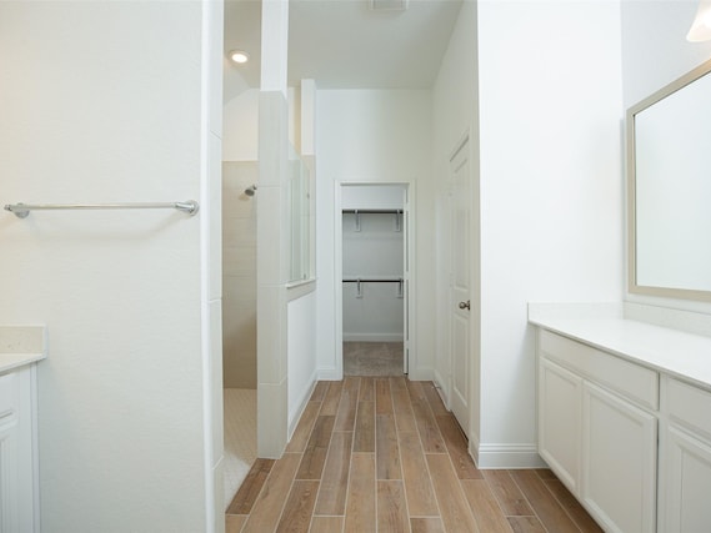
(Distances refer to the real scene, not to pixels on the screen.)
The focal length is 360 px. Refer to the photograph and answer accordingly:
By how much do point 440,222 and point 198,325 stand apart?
106 inches

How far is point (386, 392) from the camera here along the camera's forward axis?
10.9 ft

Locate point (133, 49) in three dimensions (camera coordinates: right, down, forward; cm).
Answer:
(-70, -69, 116)

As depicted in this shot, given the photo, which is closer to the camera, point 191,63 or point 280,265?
point 191,63

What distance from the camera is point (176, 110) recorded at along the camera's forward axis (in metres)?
1.15

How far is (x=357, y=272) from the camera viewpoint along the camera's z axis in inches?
228

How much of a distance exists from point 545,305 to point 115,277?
6.61ft

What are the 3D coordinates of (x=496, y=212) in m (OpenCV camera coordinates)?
(0.81, -0.31, 2.02)

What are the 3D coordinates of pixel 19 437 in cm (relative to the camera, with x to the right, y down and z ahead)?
(-102, 52, 114)

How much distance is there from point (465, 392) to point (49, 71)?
2.62 m

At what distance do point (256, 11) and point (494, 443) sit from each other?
3303 mm

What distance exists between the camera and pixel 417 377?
12.1ft

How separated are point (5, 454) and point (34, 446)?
8 centimetres

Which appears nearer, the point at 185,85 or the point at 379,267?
the point at 185,85

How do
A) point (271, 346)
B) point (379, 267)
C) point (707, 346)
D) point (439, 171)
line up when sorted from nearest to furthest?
point (707, 346)
point (271, 346)
point (439, 171)
point (379, 267)

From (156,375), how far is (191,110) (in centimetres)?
84

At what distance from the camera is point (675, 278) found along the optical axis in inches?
63.5

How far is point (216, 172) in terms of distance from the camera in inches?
48.1

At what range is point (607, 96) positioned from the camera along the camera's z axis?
1972 mm

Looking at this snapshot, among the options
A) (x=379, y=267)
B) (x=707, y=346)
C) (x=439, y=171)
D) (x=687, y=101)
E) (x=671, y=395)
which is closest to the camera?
(x=671, y=395)

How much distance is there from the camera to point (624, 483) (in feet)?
4.07

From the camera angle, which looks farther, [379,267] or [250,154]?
[379,267]

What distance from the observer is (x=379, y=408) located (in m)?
2.95
